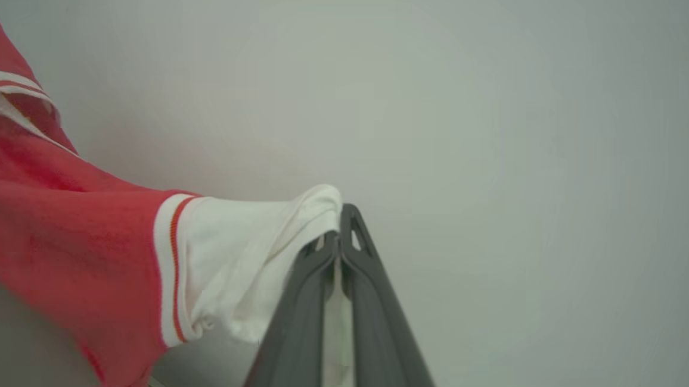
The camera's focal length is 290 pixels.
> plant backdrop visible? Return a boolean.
false
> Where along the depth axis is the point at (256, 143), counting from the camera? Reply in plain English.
The camera is 11.9 inches from the point at (256, 143).
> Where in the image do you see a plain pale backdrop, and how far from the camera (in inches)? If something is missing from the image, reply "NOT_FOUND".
(520, 134), 10.2 inches
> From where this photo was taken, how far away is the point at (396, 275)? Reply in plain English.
It's 13.1 inches away.
